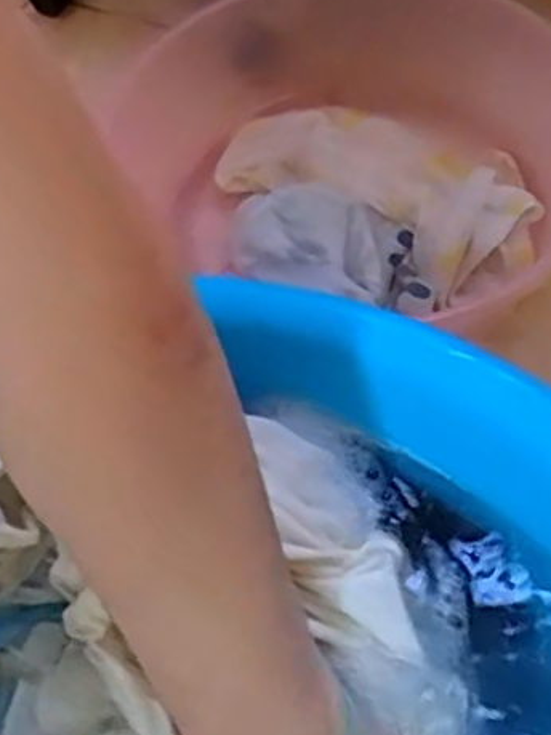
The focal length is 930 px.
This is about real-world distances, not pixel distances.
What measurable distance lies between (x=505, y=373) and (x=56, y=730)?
0.681 feet

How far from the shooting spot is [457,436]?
367 millimetres

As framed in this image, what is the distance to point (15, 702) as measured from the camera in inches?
14.19

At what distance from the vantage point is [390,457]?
1.270 feet

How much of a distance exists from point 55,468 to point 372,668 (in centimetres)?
15.6

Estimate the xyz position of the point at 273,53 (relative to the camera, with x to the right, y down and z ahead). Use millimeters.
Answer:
(-2, -242, 700)

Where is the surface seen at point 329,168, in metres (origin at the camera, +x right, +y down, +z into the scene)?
(0.036, -0.131, 0.601)

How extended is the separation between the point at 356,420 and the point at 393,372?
29 millimetres

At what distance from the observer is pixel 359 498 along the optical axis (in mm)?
378

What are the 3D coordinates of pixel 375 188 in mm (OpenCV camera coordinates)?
(63, -112, 570)

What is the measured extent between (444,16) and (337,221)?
6.20 inches

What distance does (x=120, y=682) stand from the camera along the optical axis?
0.33m

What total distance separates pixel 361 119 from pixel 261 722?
1.335ft

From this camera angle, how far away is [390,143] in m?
0.60

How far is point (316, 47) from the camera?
67.3 cm

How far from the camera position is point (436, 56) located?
615 mm

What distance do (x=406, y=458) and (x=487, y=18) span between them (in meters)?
0.32

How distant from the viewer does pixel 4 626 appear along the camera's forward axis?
1.210 feet
